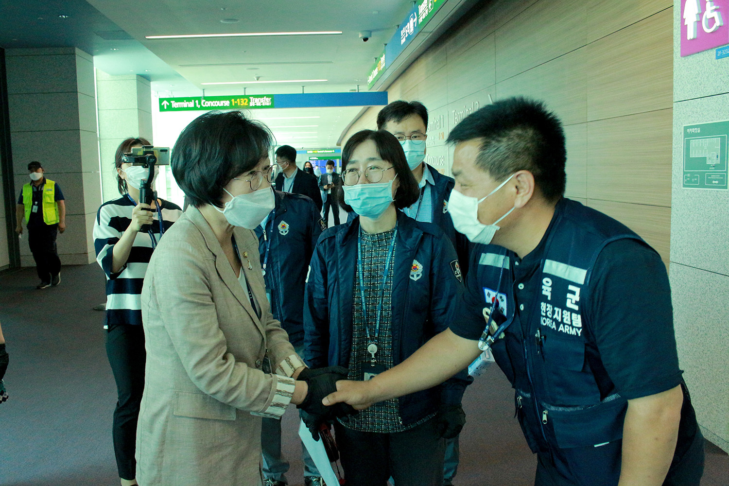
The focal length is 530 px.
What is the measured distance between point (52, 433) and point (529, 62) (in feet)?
15.7

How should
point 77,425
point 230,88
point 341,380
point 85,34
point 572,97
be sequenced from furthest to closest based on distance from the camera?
point 230,88, point 85,34, point 572,97, point 77,425, point 341,380

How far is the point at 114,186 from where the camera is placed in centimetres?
1159

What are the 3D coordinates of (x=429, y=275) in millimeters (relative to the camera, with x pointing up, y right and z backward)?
(-111, 220, -1783)

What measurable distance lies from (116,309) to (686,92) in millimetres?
3069

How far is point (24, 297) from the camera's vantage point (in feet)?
22.9

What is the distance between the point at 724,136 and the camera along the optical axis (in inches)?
101

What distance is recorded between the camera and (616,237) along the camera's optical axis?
1.04 m

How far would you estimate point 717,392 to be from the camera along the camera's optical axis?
2766mm

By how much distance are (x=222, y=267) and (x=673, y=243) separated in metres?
2.65

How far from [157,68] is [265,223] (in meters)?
10.5

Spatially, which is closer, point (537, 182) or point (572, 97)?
point (537, 182)

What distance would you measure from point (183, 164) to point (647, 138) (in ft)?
9.19

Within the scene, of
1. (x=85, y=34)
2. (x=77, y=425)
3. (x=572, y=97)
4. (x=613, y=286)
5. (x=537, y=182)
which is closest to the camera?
(x=613, y=286)

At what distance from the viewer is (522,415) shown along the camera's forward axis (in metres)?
1.34

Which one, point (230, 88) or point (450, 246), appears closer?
point (450, 246)

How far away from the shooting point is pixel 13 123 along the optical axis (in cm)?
922

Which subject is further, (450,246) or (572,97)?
(572,97)

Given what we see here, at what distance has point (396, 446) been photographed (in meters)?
1.73

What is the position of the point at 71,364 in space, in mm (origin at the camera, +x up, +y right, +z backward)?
(-1046, -2520, -4512)

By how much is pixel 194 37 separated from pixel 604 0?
7662mm

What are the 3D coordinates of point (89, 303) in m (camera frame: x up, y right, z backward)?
(-0.76, -3.46, -6.62)

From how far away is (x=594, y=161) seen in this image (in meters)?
3.77
